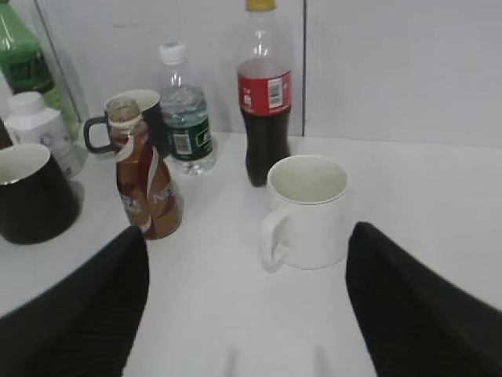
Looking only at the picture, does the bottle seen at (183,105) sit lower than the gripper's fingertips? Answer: No.
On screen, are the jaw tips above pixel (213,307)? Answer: Yes.
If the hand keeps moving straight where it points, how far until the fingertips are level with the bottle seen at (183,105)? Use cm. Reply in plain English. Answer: In the gripper's forward direction, the gap from the tips to the bottle seen at (183,105) measures 37 cm.
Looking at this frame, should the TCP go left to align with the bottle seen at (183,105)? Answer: Yes
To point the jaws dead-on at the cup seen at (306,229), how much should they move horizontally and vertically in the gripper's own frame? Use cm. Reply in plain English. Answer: Aligning the claw with the cup seen at (306,229) in the gripper's own frame takes 6 cm to the right and 12 cm down.
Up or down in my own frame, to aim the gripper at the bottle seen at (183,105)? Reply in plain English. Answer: To aim directly at the bottle seen at (183,105), the end effector must shift, in its own frame, down.
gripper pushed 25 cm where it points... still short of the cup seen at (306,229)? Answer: No
